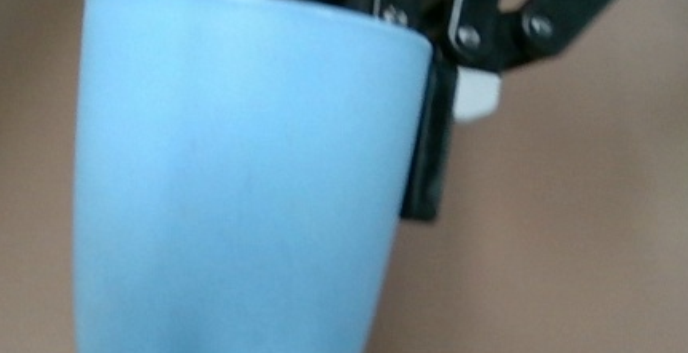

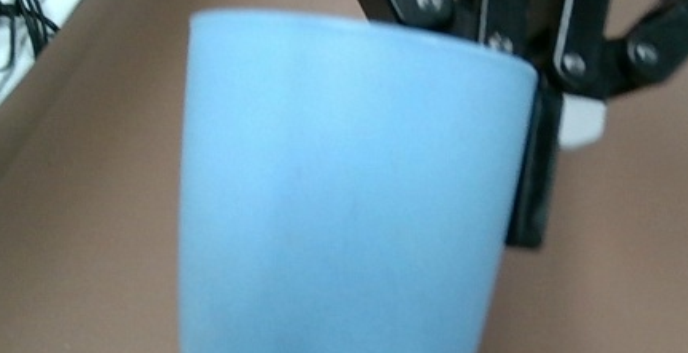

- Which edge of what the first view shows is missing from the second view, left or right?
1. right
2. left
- 1. right
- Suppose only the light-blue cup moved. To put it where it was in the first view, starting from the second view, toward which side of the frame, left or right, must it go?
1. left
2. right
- 1. left
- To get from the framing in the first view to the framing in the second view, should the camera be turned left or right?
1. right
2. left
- 2. left
